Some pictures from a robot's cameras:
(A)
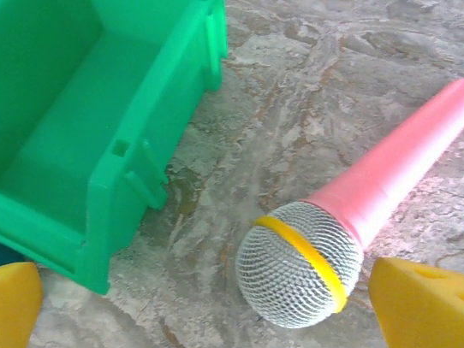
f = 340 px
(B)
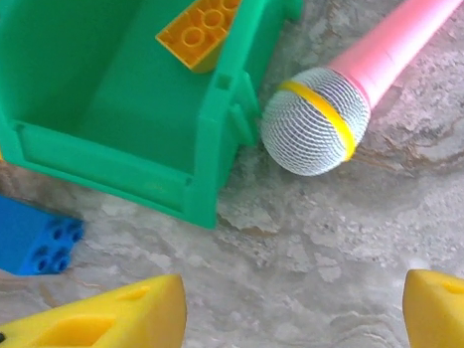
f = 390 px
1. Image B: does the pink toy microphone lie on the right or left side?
right
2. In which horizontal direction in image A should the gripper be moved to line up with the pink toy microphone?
right
